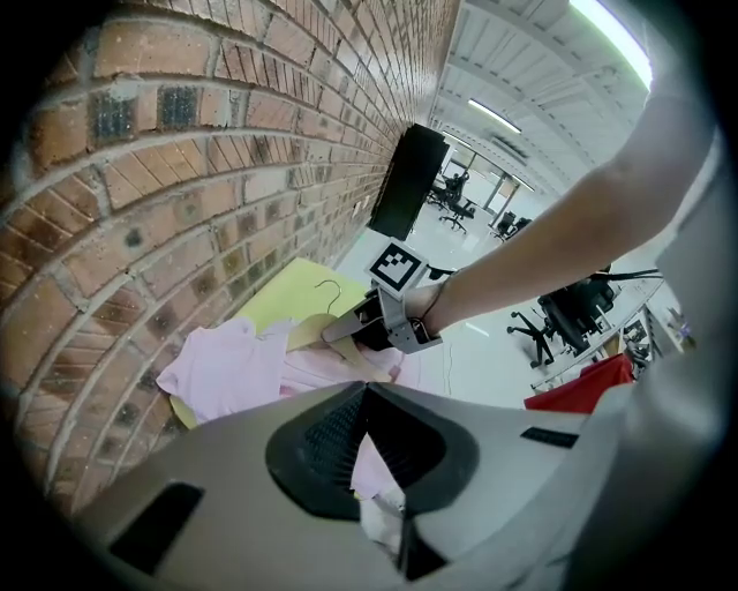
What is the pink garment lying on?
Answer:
A yellow-green surface
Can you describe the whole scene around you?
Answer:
A pink garment and a clothes hanger are on a yellow-green surface beside a brick wall, and a person's arm reaches in with a gripper that carries a black-and-white square marker. My own gripper is in the foreground. Behind is a bright, open office-like room with black rolling chairs and ceiling lights.
Please determine whether the surface at 258,337 is closer to the camera than the surface at 278,221.
Answer:
Yes
Is the distance from the camera to the pink garment at 225,371 smaller than the distance from the camera to the surface at 263,194?
Answer:
Yes
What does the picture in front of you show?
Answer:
It shows a hand-held gripper at work on a pink garment and a hanger next to a brick wall in an office-like room.
Tell which is farther away: the surface at 283,240 or the surface at 249,186.
Answer:
The surface at 283,240
